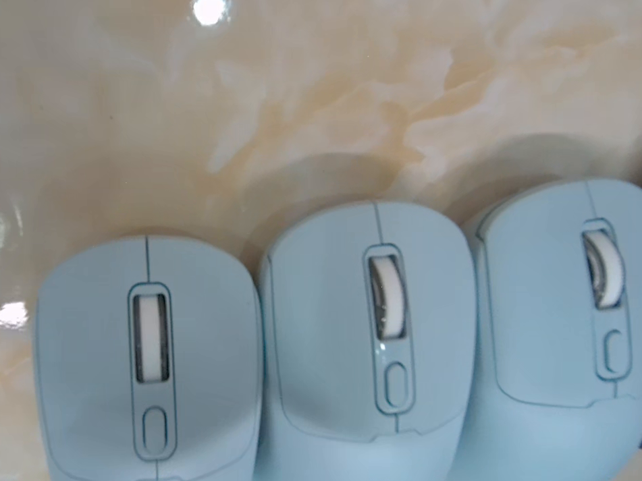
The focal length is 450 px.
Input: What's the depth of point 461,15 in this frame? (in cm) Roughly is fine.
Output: 14 cm
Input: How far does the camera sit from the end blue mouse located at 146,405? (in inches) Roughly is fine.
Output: 4 in
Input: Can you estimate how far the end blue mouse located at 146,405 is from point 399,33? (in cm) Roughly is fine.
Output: 11 cm
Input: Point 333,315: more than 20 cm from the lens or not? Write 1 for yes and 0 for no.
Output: 0
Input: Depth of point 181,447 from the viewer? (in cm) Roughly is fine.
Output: 10 cm
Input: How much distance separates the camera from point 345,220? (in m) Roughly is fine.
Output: 0.12 m
